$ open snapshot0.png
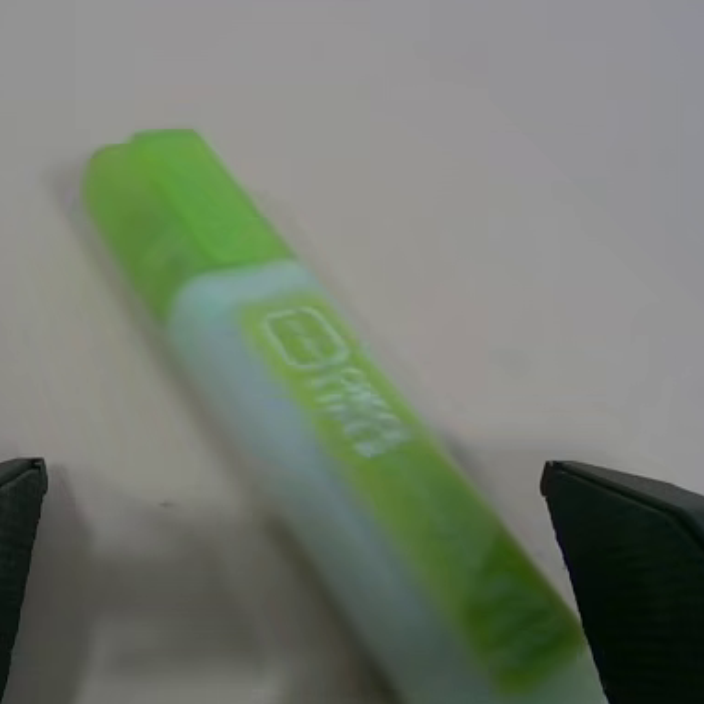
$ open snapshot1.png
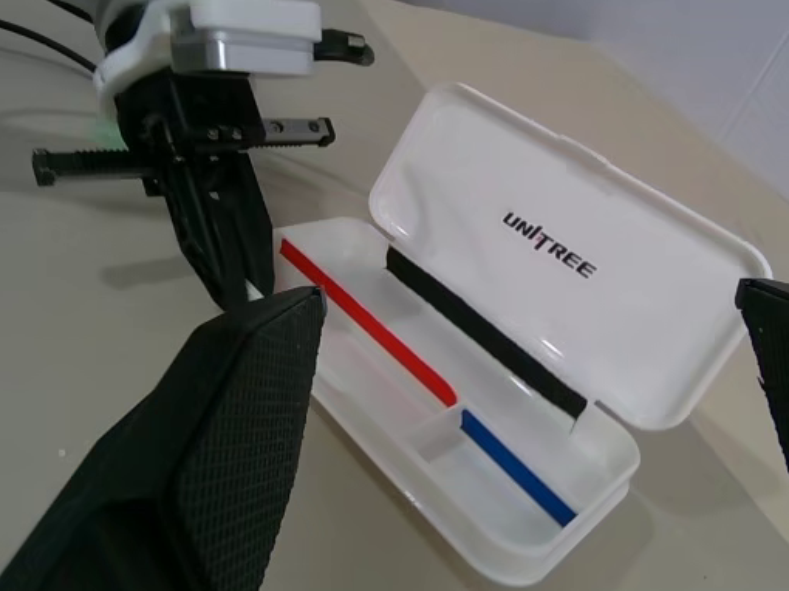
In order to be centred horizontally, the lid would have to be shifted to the left.
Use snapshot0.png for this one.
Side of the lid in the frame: left.
